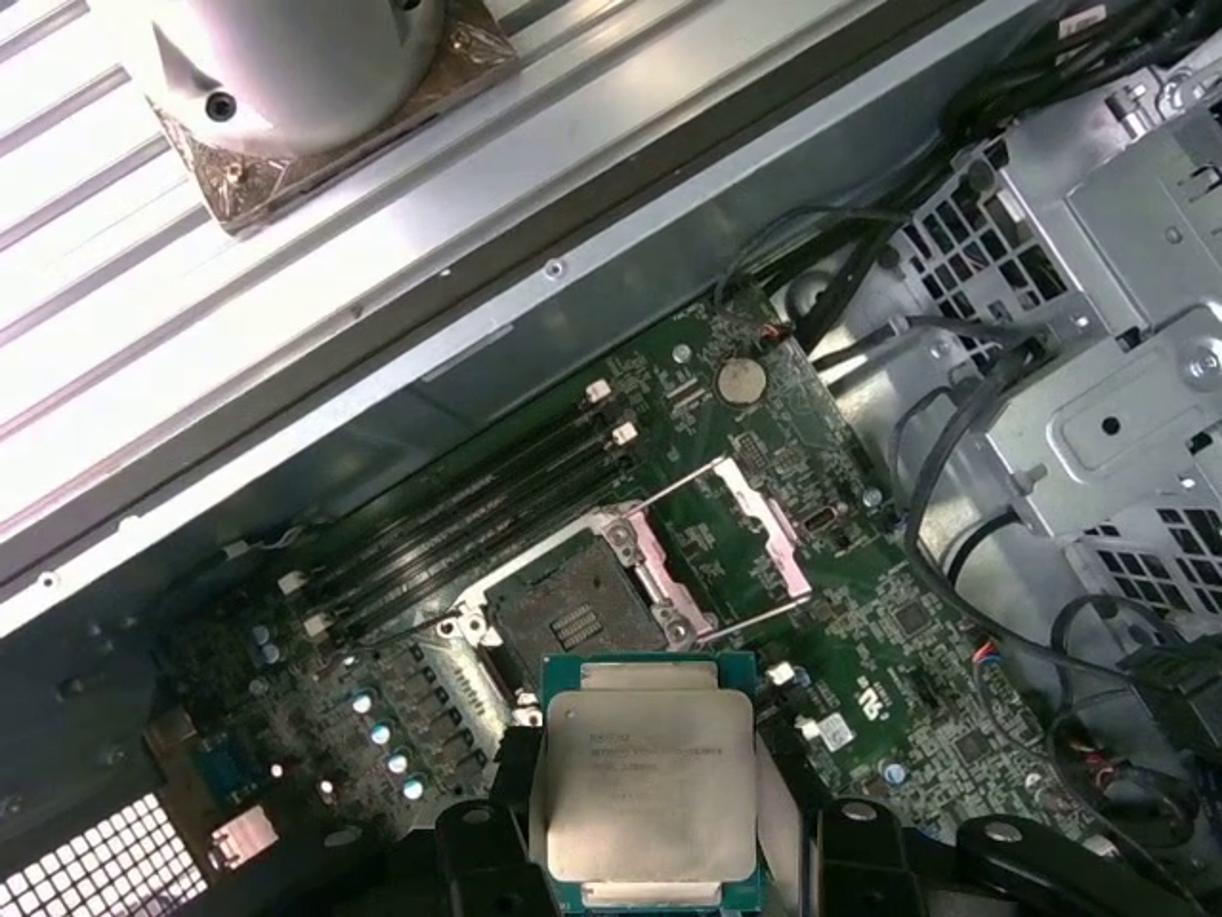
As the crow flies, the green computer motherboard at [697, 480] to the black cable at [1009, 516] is 5.3 inches.
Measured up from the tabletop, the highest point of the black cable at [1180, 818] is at 1.3 inches.
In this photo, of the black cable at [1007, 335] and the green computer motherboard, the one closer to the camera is the black cable.
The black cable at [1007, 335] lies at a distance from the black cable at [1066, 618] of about 4.7 inches.
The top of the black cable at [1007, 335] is 2.6 inches above the tabletop.
